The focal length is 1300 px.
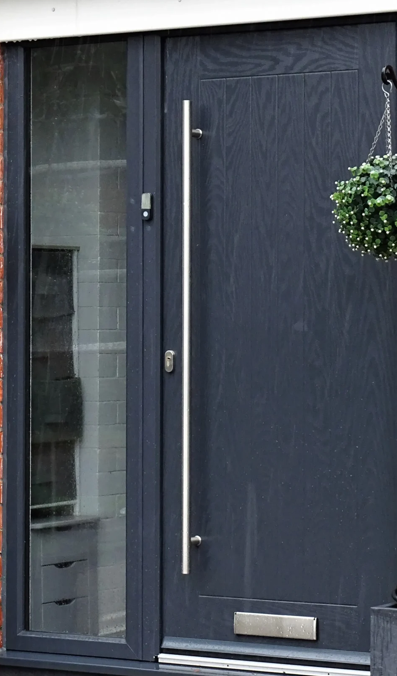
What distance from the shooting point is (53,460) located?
18.5 ft

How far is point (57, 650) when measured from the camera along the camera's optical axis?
18.2 ft

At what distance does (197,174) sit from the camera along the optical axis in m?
5.37

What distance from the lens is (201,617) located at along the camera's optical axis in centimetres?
536

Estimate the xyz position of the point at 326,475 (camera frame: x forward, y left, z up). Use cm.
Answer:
(516, -51, -54)

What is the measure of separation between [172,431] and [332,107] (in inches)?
57.9

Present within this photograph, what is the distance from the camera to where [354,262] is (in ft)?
16.8

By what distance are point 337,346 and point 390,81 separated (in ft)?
3.45

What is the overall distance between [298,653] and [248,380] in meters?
1.10

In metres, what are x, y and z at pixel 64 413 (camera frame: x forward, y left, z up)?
(5.64, 0.58, -0.33)

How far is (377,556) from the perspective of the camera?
5075 millimetres

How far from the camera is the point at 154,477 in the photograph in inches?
213

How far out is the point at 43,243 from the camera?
5.67m

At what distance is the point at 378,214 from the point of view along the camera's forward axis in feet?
15.0

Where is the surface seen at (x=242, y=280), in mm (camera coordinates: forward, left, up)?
(5304, -180, 235)

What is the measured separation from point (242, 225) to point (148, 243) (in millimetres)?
411

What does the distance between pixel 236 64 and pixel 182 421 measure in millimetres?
1481

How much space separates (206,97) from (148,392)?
4.08 ft
